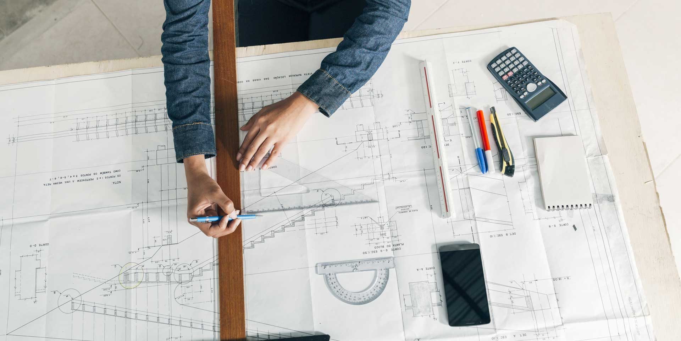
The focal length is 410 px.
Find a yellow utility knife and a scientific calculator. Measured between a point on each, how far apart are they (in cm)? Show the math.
Yellow utility knife: at (502, 146), depth ~ 79.5 cm
Scientific calculator: at (526, 83), depth ~ 82.0 cm
Difference across the image ~ 13.8 cm
Depth difference = 82.0 - 79.5 = 2.5 cm
Total distance = sqrt(difference across the image**2 + depth difference**2) = sqrt(13.8**2 + 2.5**2) = 14.0 cm
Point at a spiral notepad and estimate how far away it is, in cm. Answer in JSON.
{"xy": [563, 172], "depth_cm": 78.4}
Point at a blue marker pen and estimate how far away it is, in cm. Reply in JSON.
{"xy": [476, 142], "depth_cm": 80.8}
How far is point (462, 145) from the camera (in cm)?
81.3
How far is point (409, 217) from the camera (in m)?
0.787
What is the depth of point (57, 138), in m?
0.835
